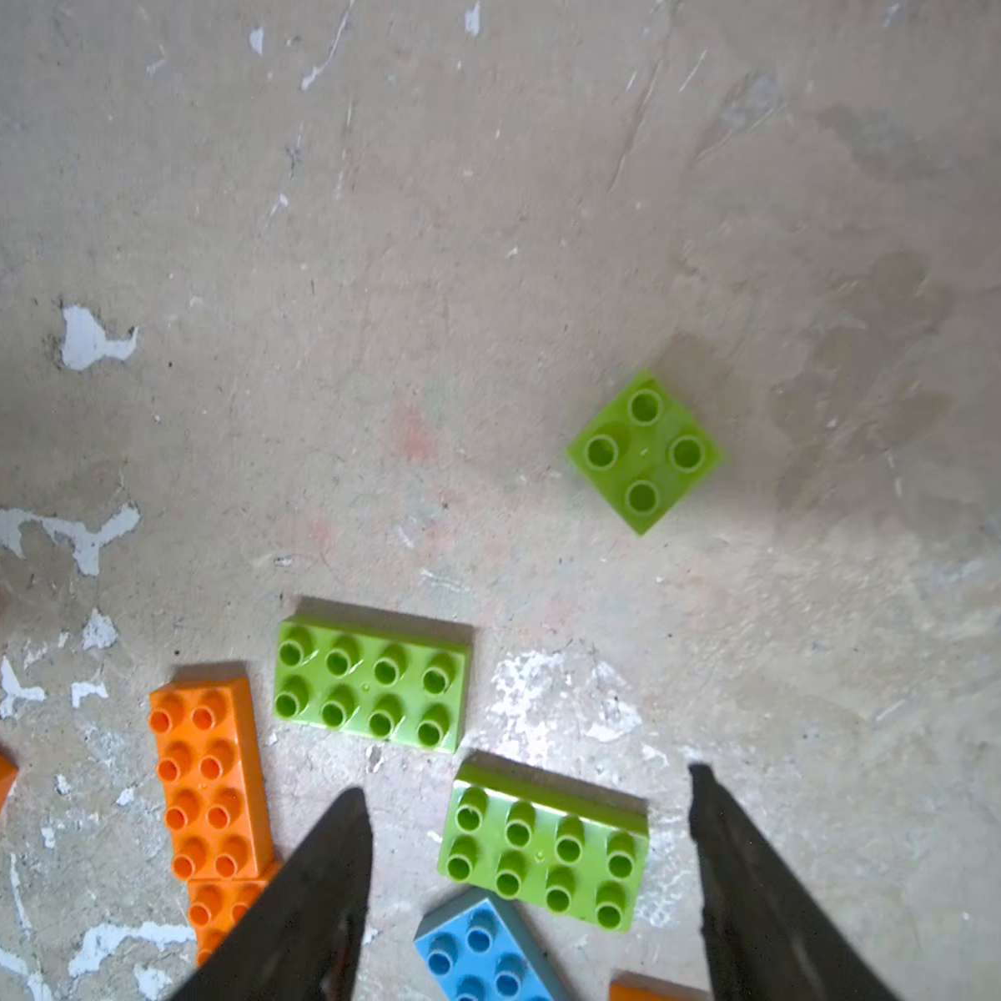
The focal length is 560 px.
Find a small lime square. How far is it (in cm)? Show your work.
Pixel: (645, 450)
Edge pixels: (600, 493), (687, 410)
Span in the image = sqrt((687 - 600)^2 + (493 - 410)^2) = 120 px
Physical span: about 3.2 cm
Distance = focal length * physical span / span in the image = 560 * 3.2 / 120 = 14.9 cm
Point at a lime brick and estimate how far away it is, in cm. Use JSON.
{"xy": [545, 852], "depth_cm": 17.9}
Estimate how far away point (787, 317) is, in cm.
16.6
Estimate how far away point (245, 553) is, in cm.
19.6
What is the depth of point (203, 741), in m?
0.193
